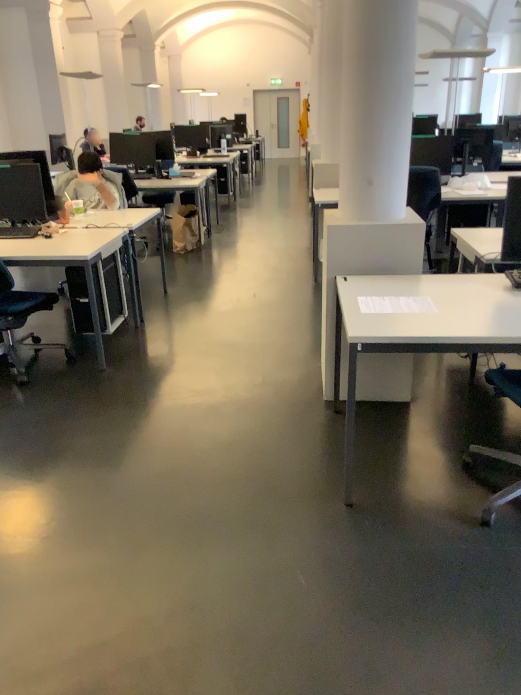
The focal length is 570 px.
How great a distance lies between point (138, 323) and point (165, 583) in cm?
254

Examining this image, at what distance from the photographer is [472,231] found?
3424 millimetres

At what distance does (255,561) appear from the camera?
2021 millimetres

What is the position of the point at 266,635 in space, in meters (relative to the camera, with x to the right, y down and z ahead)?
(0.02, 0.89, 1.73)

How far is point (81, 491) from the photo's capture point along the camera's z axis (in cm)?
244

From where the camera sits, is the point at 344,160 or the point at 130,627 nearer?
the point at 130,627

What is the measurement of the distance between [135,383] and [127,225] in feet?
4.61

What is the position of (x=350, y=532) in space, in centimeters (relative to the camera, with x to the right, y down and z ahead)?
(34, 72, 215)

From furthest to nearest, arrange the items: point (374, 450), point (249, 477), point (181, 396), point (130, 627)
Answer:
1. point (181, 396)
2. point (374, 450)
3. point (249, 477)
4. point (130, 627)

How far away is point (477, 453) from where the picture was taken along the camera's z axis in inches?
99.9

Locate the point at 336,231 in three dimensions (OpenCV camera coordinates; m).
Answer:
(0.38, -0.54, 2.83)

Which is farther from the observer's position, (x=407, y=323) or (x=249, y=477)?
(x=249, y=477)

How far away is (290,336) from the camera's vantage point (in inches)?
160

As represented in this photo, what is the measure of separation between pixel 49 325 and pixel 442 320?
280 cm

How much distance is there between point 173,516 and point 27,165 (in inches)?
111

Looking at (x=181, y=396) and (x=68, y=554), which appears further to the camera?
(x=181, y=396)

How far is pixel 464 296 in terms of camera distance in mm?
2436

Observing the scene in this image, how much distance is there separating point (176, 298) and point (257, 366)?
1.64 m

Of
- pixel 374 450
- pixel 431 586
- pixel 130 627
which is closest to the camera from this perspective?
pixel 130 627

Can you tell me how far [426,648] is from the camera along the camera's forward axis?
1.68 meters

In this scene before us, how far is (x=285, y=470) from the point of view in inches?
101

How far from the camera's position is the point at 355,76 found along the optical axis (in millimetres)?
2646

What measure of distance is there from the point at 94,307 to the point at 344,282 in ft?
5.76
